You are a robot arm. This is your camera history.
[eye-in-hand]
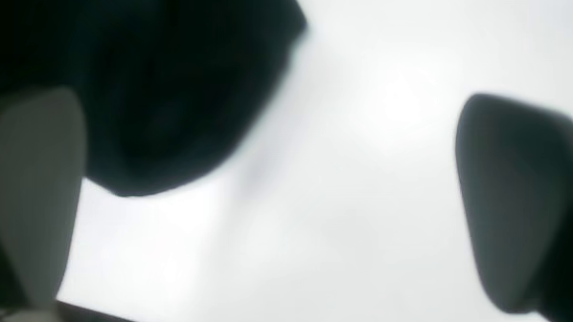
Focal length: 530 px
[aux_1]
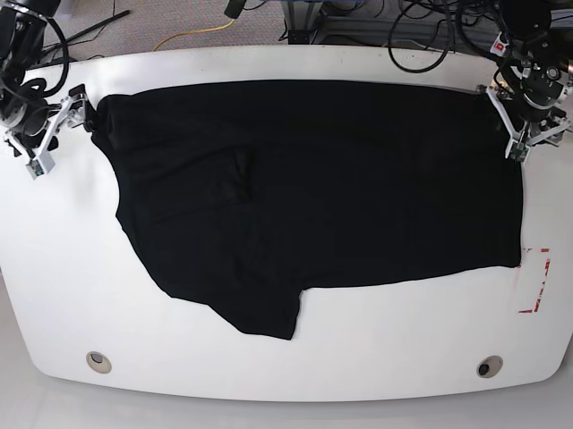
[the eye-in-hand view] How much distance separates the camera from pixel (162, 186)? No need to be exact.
22 cm
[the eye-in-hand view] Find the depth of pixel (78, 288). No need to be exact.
23 cm
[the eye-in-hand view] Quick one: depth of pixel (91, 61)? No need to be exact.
20 cm
